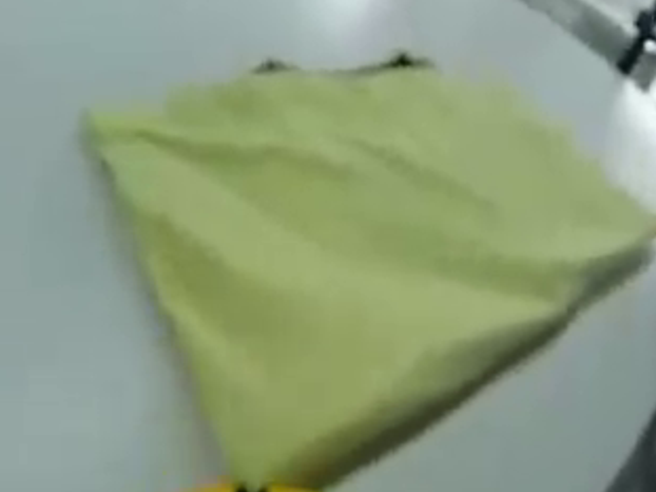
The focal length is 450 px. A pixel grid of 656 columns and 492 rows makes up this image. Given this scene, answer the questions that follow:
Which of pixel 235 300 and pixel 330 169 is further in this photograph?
pixel 330 169

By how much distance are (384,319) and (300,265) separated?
0.039 m

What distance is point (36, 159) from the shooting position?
0.635ft

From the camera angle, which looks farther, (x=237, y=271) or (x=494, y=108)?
(x=494, y=108)

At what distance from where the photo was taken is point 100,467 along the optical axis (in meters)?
0.118

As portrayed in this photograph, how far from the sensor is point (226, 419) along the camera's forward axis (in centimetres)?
13.9

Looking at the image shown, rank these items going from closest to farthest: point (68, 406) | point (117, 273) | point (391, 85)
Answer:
point (68, 406) < point (117, 273) < point (391, 85)

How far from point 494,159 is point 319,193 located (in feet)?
0.457

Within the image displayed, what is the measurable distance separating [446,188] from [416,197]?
0.079 ft

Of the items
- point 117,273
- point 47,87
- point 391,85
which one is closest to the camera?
point 117,273

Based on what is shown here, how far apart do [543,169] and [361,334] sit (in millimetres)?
218

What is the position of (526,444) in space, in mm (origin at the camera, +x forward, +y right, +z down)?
(165, 88, 79)

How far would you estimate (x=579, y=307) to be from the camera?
0.741 ft

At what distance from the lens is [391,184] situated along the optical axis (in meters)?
0.230

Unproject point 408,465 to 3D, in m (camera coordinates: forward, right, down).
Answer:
(0.147, 0.032, 0.077)

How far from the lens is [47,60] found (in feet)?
0.840

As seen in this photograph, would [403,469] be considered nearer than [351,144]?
Yes

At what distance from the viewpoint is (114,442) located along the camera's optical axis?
0.124m

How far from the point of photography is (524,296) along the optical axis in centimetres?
20.9

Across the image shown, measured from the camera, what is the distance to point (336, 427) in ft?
0.456

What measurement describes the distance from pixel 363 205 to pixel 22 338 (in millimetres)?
160

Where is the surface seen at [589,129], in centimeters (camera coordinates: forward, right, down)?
(41.0, 28.2, -12.9)

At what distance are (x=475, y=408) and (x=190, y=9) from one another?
37.1 centimetres
